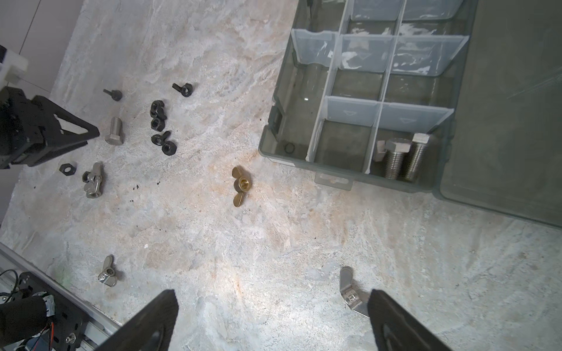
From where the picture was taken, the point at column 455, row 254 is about 22 centimeters away.
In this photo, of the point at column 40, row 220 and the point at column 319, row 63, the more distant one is the point at column 40, row 220.
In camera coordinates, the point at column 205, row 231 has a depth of 31 centimeters.
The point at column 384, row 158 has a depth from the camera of 25 centimeters.
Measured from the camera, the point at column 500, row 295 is 21 centimeters away.
